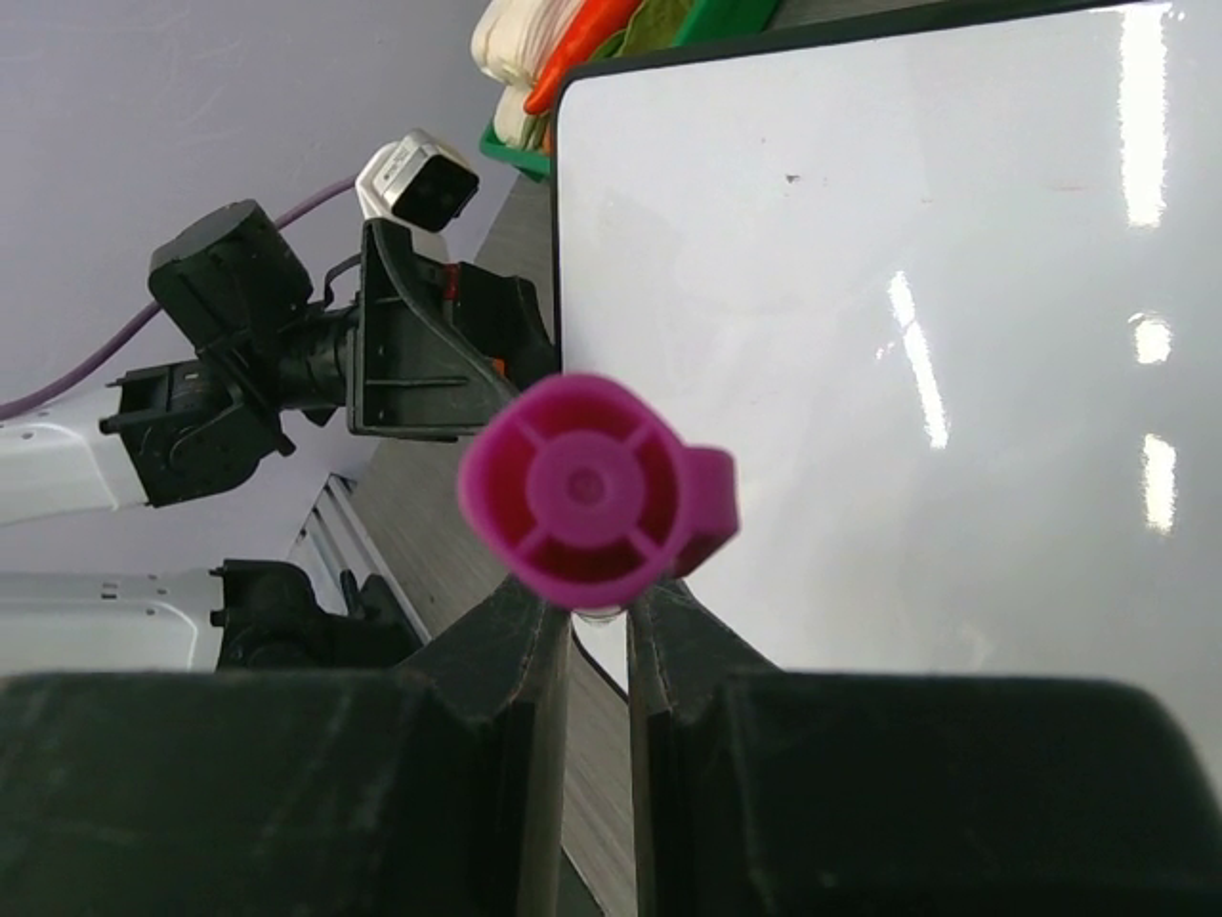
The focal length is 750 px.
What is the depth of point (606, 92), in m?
0.288
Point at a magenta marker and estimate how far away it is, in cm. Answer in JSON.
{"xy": [583, 491], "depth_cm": 6.8}
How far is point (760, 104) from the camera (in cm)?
22.0
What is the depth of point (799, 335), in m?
0.226
